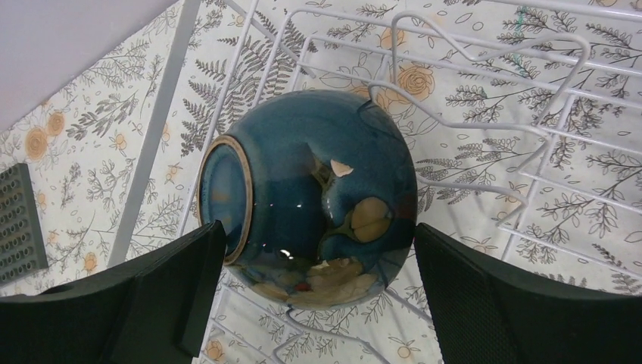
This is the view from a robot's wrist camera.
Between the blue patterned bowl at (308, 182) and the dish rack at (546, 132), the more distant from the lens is the dish rack.
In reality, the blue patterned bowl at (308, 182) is 106 mm wide.
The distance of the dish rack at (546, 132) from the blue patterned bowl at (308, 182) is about 167 mm.
